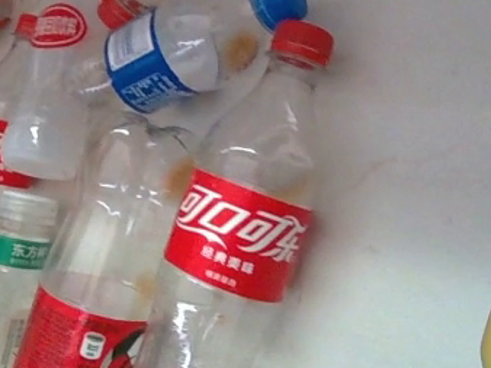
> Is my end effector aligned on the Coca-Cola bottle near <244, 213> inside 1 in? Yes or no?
No
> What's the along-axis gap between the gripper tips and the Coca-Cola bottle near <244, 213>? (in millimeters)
Roughly 137 mm
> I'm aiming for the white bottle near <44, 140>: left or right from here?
Left
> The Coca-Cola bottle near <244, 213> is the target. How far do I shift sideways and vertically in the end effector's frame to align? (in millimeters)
Right by 20 mm, down by 75 mm
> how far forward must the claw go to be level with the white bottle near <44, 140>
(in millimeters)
Roughly 257 mm
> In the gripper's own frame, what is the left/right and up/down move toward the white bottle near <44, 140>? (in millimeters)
Left by 100 mm, down by 106 mm
